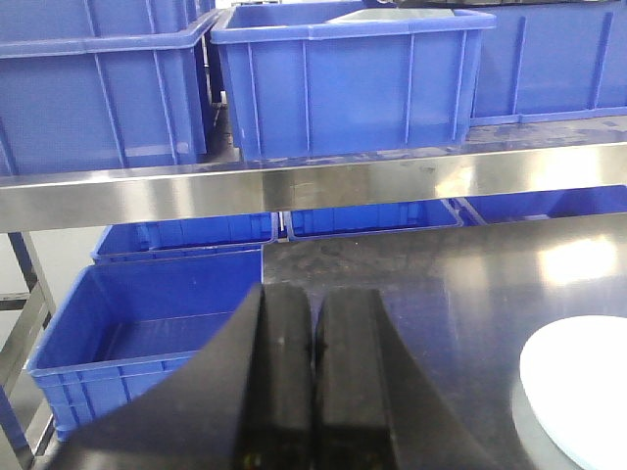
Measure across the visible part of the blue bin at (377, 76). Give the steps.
True size ≈ 32.1 cm
Endpoints: (224, 83), (475, 73)
Size in pixels = √((475 − 224)² + (83 − 73)²) = 251 px
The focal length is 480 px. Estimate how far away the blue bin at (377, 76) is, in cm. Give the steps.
Distance from the camera = focal length × true size / size in pixels = 480 × 32.1 / 251 = 61.4 cm
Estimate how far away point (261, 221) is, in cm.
146.1
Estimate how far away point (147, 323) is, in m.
1.159
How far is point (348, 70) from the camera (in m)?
0.604
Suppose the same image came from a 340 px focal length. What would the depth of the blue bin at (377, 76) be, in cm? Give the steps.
Distance from the camera = focal length × true size / size in pixels = 340 × 32.1 / 251 = 43.5 cm
